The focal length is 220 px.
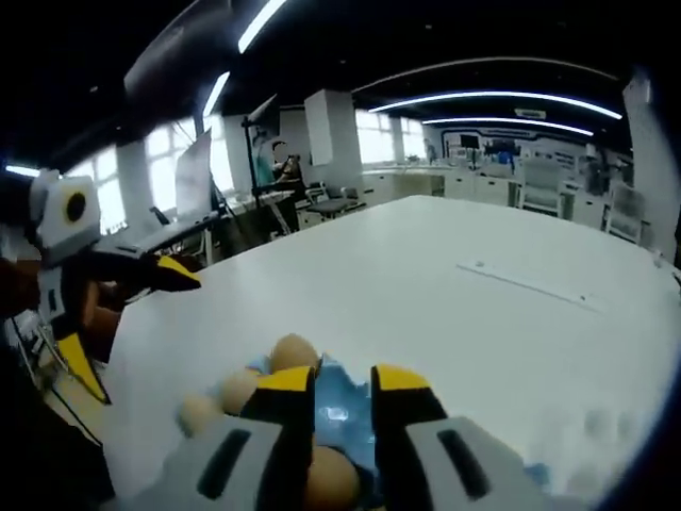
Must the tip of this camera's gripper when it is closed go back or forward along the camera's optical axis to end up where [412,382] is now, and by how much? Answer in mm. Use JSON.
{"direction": "back", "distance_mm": 45}

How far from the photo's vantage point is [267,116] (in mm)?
1347

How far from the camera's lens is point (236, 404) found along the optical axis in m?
0.12

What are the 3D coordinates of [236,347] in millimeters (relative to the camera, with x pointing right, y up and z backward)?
(-127, -101, -232)

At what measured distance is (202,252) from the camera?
1672mm

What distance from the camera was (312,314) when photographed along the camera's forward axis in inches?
11.04

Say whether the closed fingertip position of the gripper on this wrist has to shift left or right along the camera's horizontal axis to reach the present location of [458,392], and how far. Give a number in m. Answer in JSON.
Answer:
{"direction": "right", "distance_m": 0.085}

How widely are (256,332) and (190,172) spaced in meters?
0.59

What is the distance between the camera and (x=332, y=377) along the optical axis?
15.7 cm

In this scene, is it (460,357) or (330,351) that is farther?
(330,351)

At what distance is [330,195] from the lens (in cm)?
269.8

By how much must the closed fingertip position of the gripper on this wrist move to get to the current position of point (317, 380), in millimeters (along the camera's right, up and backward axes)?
(-32, -38, -31)

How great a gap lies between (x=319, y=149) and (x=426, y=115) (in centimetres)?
378.8

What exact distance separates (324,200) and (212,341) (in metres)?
2.76

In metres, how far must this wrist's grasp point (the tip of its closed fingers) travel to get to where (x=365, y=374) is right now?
0.07

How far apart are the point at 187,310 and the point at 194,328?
0.231 feet

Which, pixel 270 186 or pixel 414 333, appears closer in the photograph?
pixel 414 333

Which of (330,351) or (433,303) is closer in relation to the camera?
(330,351)

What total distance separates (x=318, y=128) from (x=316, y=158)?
0.62 metres

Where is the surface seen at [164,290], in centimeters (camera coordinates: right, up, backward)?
(-17.2, -2.6, -16.3)

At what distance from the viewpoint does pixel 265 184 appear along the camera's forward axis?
5.272ft

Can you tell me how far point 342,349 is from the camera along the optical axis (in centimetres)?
21.8

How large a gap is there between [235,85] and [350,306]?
4.23 metres

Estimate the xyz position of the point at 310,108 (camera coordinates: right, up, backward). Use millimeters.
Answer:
(-669, 3119, -3673)

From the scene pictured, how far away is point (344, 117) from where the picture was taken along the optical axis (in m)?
3.72

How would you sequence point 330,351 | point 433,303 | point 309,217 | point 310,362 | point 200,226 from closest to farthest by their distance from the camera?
point 310,362, point 330,351, point 433,303, point 200,226, point 309,217

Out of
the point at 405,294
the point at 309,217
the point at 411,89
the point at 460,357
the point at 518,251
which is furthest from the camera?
the point at 411,89
